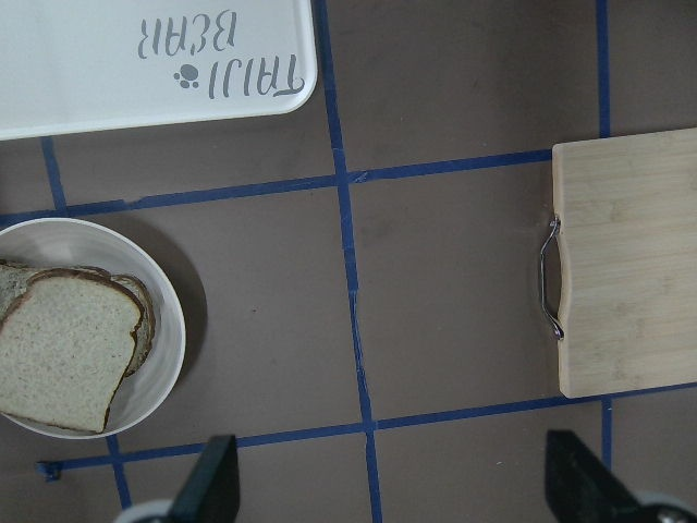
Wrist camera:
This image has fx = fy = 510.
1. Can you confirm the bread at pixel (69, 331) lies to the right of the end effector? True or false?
False
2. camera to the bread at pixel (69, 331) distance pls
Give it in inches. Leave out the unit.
16.4
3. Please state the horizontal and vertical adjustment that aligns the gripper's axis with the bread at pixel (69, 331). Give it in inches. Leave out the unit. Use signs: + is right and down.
(-9.6, 1.1)
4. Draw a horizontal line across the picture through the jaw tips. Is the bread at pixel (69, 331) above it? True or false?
True
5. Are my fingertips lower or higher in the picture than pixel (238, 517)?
Higher
